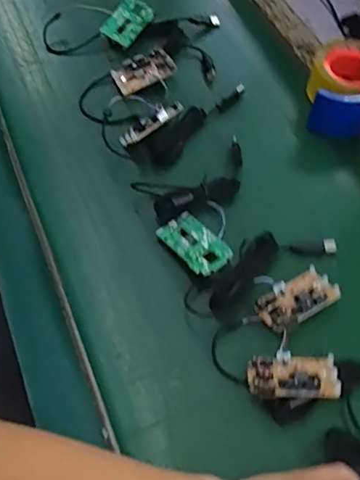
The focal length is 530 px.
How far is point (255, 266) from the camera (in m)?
0.530
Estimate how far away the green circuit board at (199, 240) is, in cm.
55.7
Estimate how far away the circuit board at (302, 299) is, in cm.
52.5
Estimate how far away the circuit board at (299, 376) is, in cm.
47.9
